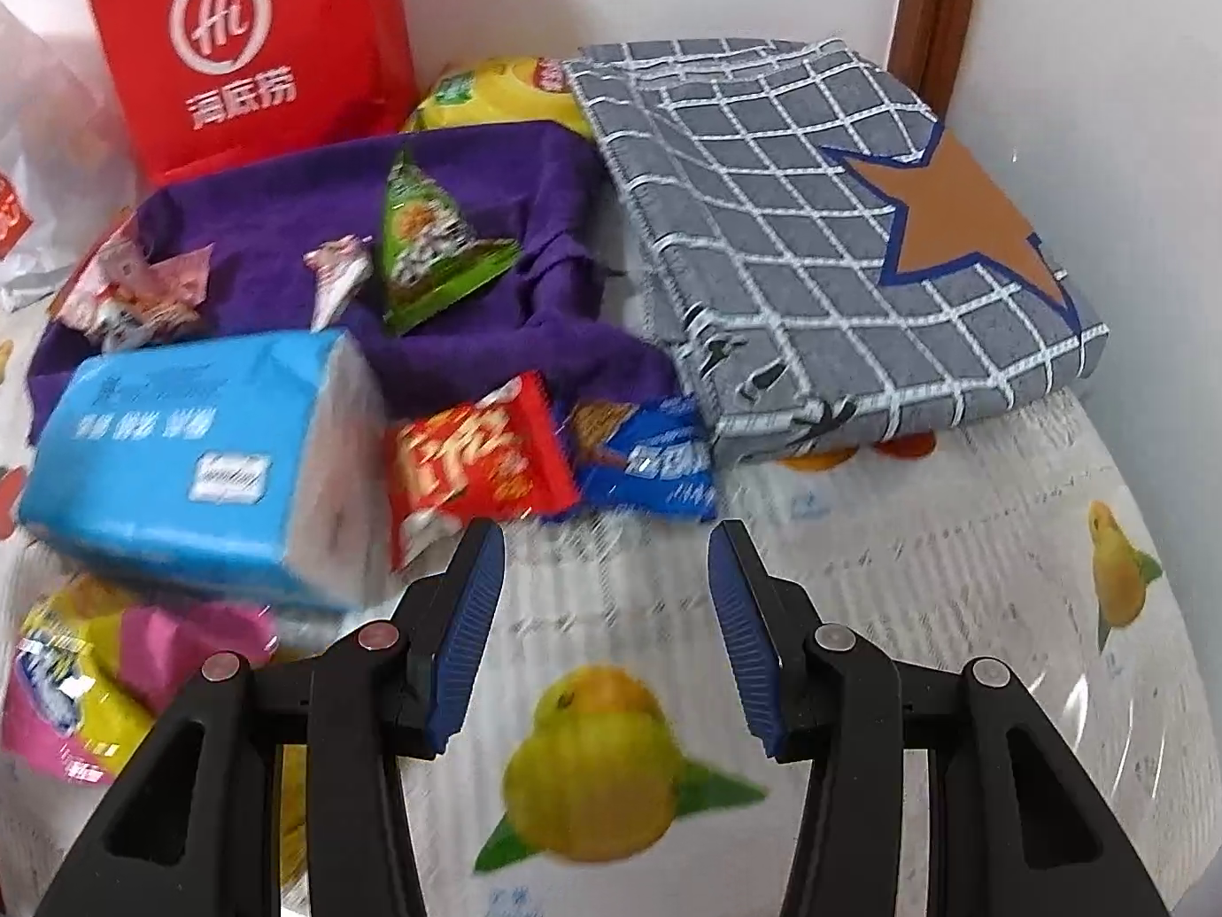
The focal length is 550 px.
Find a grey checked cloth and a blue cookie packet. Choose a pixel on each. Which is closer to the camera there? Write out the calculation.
Grey checked cloth: at (774, 305), depth ≈ 21.0 cm
Blue cookie packet: at (641, 456), depth ≈ 18.6 cm
Compare the depths: 18.6 < 21.0
Closer to the camera: blue cookie packet
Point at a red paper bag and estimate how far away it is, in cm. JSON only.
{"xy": [248, 4], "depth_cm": 22.8}
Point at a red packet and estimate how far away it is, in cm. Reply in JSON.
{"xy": [489, 456], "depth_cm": 17.6}
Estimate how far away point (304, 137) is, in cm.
31.3
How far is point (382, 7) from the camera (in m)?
0.280
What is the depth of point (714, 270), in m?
0.211
